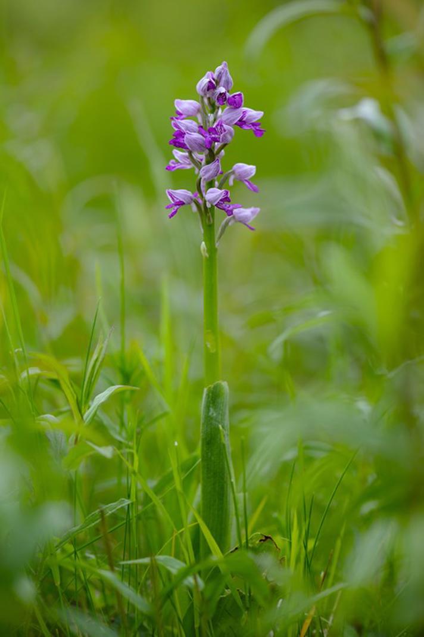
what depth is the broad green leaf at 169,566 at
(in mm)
I'd estimate 430mm.
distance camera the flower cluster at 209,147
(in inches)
18in.
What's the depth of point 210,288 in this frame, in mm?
Looks like 461mm.
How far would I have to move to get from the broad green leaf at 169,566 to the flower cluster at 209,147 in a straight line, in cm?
roughly 20cm
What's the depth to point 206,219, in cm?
46cm or so.
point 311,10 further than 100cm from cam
no
